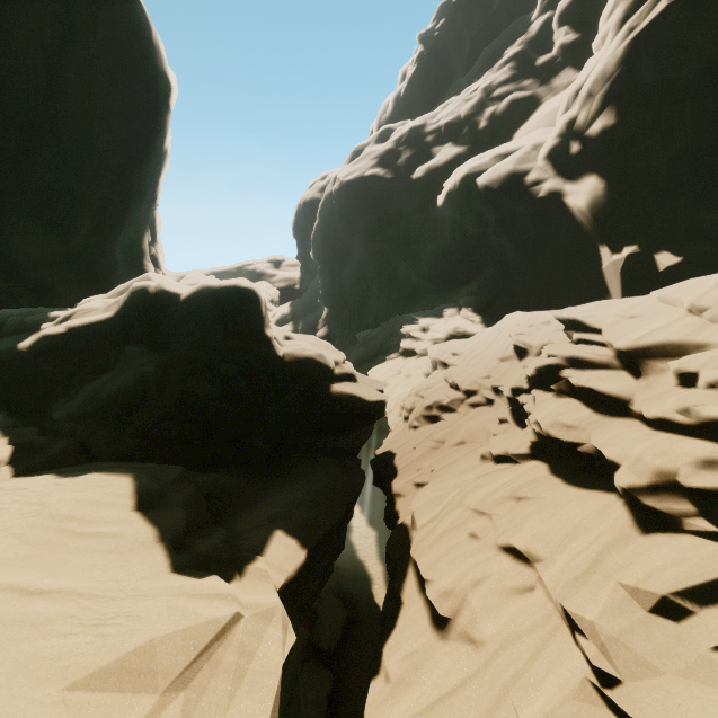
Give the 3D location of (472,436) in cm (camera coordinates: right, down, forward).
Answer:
(399, 273, 1264)

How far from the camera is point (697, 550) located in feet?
16.4

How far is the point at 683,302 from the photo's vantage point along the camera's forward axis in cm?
888

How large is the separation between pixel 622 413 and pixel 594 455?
4.21 feet

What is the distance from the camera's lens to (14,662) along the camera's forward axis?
3685 mm

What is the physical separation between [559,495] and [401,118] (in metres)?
76.9

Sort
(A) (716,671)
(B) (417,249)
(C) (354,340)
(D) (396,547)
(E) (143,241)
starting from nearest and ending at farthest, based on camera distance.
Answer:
(A) (716,671) → (D) (396,547) → (E) (143,241) → (B) (417,249) → (C) (354,340)

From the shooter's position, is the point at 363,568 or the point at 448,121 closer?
the point at 363,568

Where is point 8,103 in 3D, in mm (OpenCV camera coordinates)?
(-16359, -11933, 16820)

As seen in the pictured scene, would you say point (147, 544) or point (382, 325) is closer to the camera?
point (147, 544)

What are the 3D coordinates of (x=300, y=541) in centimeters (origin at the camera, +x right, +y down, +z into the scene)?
(-129, 400, 789)

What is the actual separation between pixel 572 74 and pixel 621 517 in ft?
147

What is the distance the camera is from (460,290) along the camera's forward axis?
34937 mm

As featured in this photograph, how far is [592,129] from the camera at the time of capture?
22647 mm

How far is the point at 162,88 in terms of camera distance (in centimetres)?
2209

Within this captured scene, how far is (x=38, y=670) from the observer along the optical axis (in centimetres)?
365

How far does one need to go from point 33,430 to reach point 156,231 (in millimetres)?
28875

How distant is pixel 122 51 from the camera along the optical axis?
19148 millimetres

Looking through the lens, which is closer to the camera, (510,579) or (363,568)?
(510,579)

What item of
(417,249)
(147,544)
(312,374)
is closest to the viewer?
(147,544)

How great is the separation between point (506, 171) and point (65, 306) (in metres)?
33.4

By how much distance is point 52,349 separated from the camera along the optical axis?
10227mm

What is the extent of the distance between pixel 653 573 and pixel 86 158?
92.0 ft
